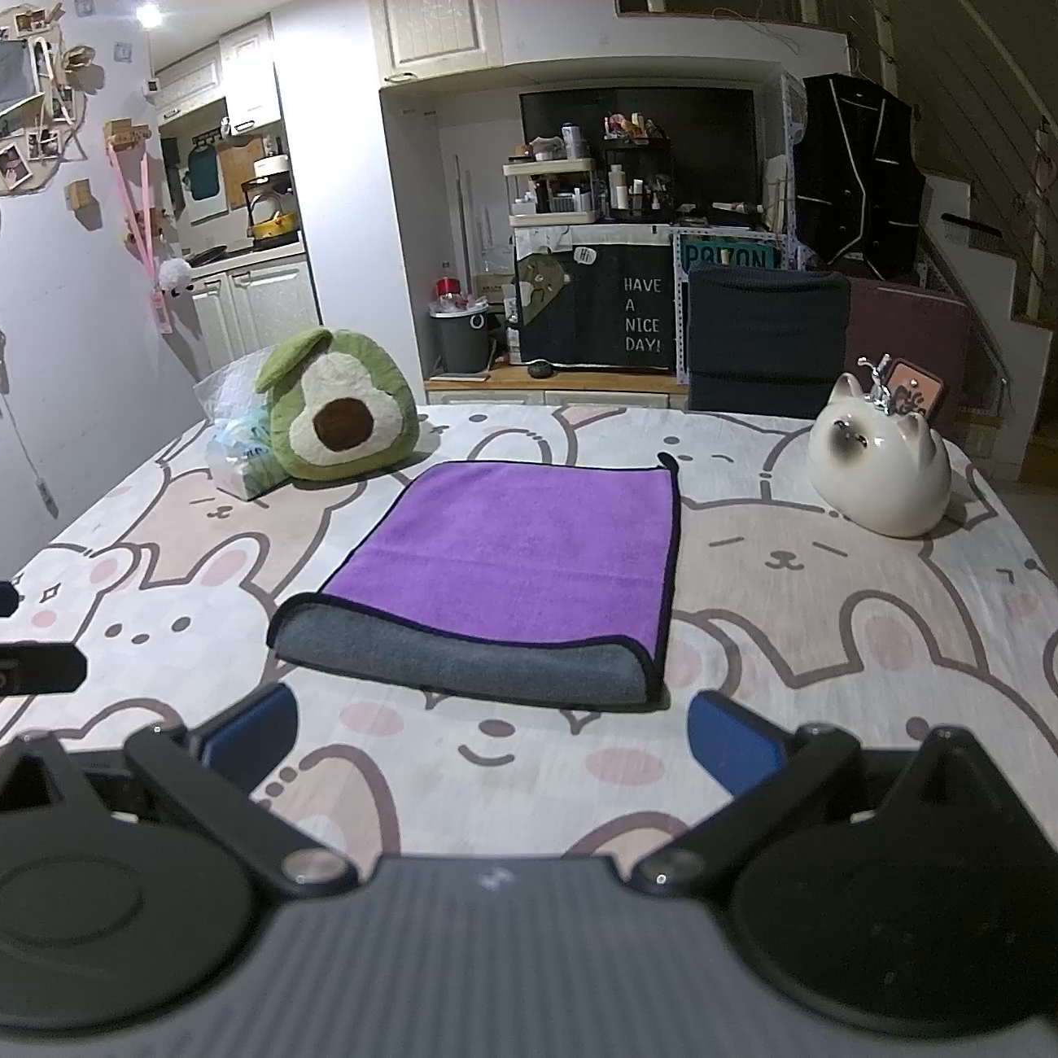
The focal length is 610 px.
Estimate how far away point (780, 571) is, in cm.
48.0
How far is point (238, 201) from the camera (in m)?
2.518
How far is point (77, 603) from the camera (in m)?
0.552
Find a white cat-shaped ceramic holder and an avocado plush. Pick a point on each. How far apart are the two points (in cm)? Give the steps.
White cat-shaped ceramic holder: at (881, 468), depth ≈ 47.2 cm
Avocado plush: at (343, 413), depth ≈ 66.2 cm
Offset across the image ≈ 53.6 cm
Depth offset = 66.2 - 47.2 = 19.0 cm
Distance = sqrt(offset across the image^2 + depth offset^2) = sqrt(53.6^2 + 19.0^2) = 56.9 cm
